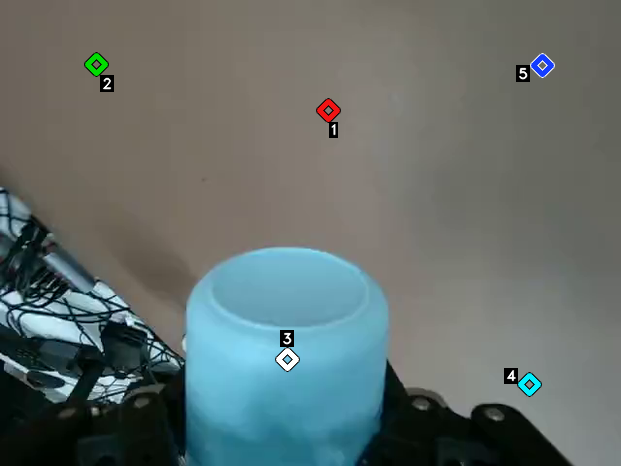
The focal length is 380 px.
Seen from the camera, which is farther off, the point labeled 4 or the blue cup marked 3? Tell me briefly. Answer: The more distant is the point labeled 4.
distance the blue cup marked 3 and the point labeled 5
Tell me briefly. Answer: Roughly 30.0 centimetres in a straight line.
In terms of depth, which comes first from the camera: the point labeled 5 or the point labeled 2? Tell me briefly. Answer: The point labeled 5 sits closer.
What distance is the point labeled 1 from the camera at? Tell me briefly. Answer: Looks like 33.2 centimetres.
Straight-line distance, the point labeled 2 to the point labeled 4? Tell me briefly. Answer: ~75.2 centimetres
